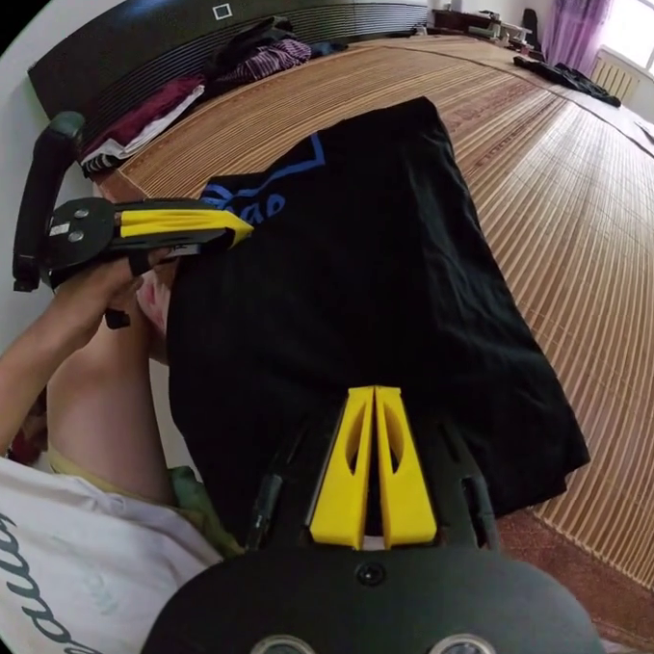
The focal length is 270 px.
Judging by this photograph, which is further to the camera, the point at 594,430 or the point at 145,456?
the point at 145,456

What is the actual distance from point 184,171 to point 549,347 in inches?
26.31

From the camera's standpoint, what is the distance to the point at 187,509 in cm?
41.9

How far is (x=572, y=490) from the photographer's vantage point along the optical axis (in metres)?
0.15

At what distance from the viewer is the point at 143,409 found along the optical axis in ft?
1.39

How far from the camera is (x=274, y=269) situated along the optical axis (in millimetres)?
282

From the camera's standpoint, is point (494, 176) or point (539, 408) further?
point (494, 176)

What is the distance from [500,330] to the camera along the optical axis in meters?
0.21

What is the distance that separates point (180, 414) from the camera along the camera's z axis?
0.24m

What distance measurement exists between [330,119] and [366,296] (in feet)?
1.52

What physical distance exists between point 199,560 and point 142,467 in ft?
0.60

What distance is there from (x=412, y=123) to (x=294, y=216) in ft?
0.60

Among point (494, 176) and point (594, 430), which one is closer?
point (594, 430)

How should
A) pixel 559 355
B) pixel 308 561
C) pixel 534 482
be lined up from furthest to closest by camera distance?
1. pixel 559 355
2. pixel 534 482
3. pixel 308 561

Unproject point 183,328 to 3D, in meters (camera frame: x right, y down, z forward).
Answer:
(-0.155, -0.001, 0.275)

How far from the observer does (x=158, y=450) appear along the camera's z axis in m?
0.42

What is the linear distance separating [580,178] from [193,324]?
66.1 cm

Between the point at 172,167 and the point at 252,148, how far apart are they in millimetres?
196

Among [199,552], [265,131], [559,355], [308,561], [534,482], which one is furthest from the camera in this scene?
[265,131]

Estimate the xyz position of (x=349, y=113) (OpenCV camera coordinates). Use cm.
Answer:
(2.8, -45.4, 48.1)

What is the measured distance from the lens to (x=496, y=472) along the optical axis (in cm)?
16.3

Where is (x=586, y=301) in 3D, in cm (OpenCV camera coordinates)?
(30.1, -3.9, 22.5)

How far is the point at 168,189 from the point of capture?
0.45 metres
